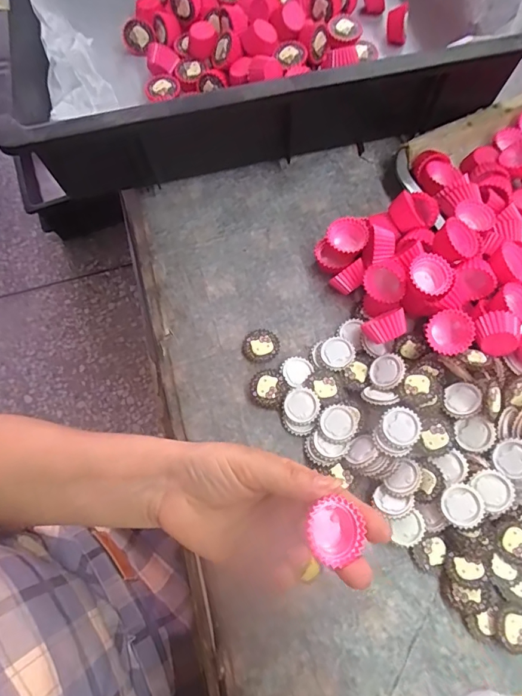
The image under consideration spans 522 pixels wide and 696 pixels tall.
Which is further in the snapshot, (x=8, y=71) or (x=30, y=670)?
(x=8, y=71)

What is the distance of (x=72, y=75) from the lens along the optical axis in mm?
416

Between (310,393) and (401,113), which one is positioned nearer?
(310,393)

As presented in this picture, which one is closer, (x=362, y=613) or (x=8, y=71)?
(x=362, y=613)

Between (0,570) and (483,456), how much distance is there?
0.997ft

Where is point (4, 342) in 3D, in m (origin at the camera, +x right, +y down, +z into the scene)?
(-0.667, -0.013, 1.179)

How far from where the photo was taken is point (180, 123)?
1.141 ft

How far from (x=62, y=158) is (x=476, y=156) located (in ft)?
1.17

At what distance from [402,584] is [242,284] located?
10.15 inches

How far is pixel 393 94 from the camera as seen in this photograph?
37.5 cm

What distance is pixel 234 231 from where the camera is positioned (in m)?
0.41

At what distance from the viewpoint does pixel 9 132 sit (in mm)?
337

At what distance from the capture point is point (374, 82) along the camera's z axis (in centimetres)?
35.6

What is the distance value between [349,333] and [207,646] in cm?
25.0

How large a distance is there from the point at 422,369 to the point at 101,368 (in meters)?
0.97

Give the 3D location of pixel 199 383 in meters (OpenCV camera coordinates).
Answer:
(-0.049, 0.028, 0.361)

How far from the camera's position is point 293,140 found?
0.41 m

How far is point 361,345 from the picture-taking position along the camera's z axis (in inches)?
14.15

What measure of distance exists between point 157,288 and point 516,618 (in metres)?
0.35

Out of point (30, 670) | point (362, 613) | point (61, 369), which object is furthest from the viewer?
point (61, 369)

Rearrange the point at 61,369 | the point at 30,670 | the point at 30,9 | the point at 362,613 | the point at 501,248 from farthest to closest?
the point at 61,369
the point at 30,9
the point at 501,248
the point at 362,613
the point at 30,670

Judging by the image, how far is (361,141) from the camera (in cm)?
43.4

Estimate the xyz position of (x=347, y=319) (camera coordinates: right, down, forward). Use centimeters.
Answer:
(7.2, -2.3, 37.5)
